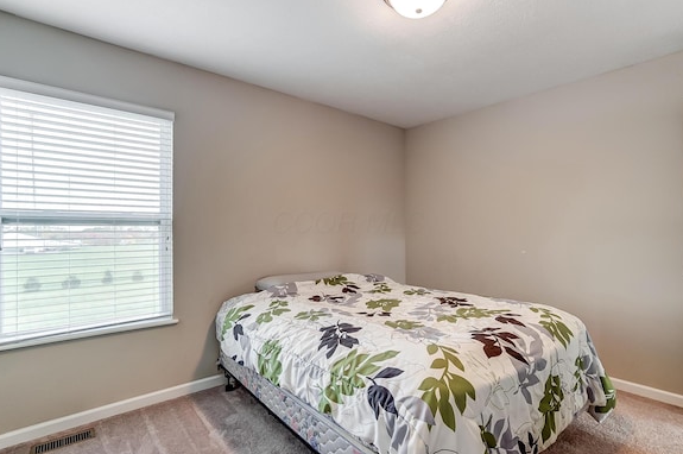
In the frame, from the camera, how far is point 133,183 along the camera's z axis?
239 centimetres

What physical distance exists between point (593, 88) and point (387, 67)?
167cm

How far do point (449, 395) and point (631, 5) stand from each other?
2255 millimetres

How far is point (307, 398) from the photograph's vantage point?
1.62m

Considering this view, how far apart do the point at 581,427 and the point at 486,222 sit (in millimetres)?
1835

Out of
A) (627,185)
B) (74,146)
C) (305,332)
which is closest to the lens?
(305,332)

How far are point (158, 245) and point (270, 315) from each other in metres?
1.01

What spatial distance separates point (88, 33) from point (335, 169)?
2118 millimetres

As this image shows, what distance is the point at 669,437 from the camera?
1.98m

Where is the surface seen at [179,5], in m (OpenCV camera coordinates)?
(-0.88, -1.21, 1.90)

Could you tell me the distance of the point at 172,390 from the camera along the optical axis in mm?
2527

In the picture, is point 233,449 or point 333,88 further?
point 333,88

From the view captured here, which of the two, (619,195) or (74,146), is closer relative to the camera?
(74,146)

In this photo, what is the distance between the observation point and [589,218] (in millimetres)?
2770

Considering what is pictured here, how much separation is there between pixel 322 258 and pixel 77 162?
2016 millimetres

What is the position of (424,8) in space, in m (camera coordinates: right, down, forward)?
(0.43, -1.11, 1.75)

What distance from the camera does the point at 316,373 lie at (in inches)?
62.2

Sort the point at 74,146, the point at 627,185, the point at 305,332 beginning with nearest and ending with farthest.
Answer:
the point at 305,332 → the point at 74,146 → the point at 627,185

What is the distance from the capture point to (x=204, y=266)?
2684 mm

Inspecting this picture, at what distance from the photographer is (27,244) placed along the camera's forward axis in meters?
2.04

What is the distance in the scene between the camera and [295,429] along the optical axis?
5.87 ft

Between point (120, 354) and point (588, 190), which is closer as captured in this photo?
point (120, 354)

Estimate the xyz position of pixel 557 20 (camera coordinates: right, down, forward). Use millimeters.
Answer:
(1265, -1206, 1994)
